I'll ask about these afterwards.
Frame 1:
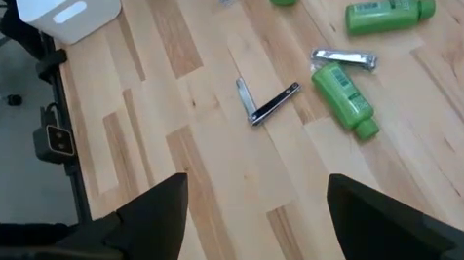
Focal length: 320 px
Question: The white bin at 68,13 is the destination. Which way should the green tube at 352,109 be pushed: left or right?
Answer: Left

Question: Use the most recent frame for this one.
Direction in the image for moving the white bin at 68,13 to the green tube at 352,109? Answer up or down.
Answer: Down

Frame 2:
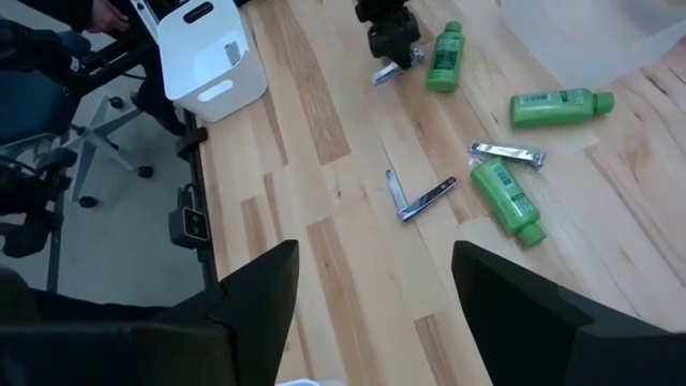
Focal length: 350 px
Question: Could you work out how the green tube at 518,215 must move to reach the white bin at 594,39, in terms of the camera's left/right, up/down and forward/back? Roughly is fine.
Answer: Right by 126 mm, then up by 210 mm, then forward by 64 mm

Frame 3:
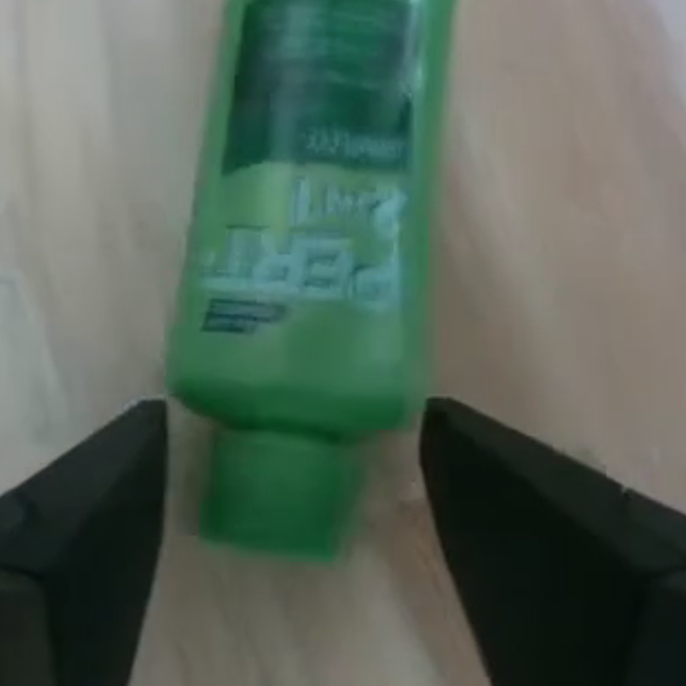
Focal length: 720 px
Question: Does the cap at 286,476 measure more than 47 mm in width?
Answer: No

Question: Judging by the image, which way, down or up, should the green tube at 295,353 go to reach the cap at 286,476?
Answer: Down

